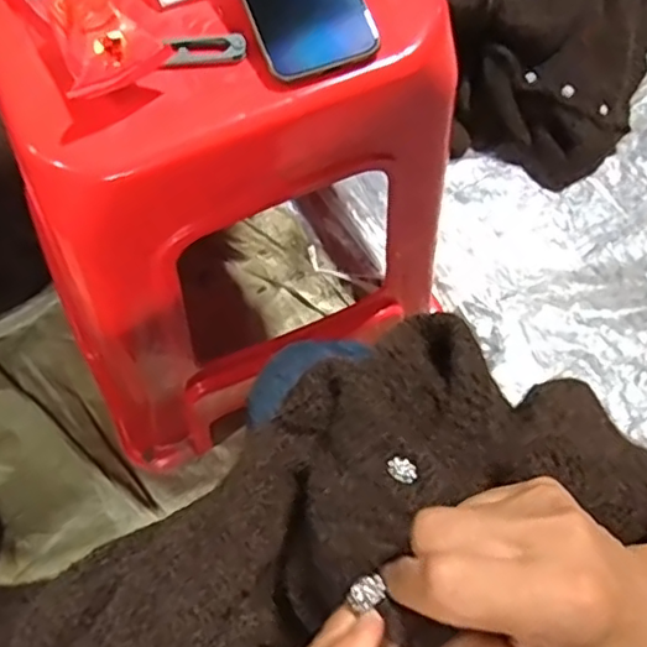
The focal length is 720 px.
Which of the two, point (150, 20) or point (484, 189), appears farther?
point (484, 189)

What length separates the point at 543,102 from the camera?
0.965 m

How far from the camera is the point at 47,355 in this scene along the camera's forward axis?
89.6 cm

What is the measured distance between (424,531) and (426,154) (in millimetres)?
357

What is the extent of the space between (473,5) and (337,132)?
1.558 feet

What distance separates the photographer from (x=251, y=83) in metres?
0.456

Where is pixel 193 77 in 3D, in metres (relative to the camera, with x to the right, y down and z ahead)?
(-0.084, -0.159, 0.457)

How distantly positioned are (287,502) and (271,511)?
1.2 centimetres

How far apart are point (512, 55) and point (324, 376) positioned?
68.3cm

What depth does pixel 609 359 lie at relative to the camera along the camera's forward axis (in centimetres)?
93.2

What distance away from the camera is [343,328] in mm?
767

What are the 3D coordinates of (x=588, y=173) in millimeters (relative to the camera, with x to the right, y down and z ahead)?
(377, -214, 1039)

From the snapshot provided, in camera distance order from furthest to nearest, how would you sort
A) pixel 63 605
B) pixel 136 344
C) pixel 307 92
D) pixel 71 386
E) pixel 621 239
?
pixel 621 239
pixel 71 386
pixel 136 344
pixel 307 92
pixel 63 605

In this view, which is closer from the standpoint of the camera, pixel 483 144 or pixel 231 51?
pixel 231 51

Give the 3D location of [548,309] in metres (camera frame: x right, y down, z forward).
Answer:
(0.289, -0.018, 0.942)

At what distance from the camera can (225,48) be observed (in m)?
0.459

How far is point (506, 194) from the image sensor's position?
1020 millimetres

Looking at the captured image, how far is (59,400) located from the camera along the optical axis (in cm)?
87.7

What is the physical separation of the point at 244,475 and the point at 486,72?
2.471ft

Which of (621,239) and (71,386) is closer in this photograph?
(71,386)

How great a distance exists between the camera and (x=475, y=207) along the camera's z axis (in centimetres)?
100.7

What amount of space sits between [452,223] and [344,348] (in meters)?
0.506

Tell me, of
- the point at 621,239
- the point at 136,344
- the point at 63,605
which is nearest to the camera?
the point at 63,605
